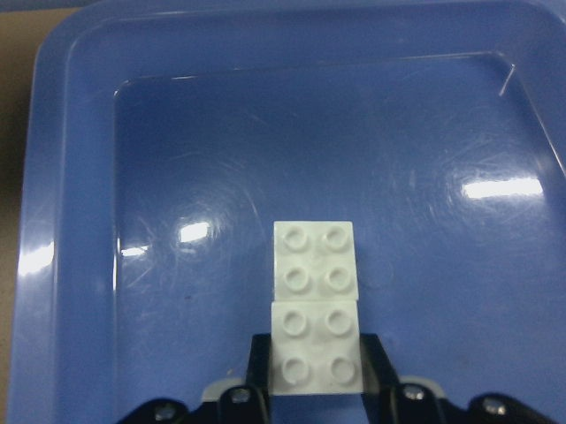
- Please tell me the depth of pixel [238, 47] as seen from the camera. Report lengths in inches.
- 8.2 in
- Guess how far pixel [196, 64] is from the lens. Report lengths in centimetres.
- 21.1 cm
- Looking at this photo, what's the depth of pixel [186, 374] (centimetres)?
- 16.0 cm
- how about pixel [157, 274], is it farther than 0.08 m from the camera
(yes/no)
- Yes
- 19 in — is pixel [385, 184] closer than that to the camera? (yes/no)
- Yes
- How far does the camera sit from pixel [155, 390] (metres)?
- 0.157 m
